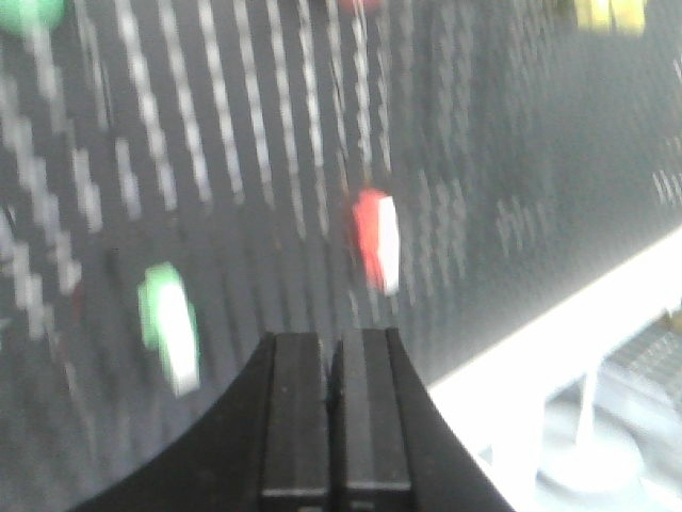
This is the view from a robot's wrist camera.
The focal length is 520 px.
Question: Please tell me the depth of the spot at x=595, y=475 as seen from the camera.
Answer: approximately 1220 mm

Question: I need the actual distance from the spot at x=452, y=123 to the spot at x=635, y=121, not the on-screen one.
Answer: approximately 263 mm

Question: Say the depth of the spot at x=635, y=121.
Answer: approximately 505 mm

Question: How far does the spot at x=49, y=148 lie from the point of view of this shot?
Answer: approximately 213 mm

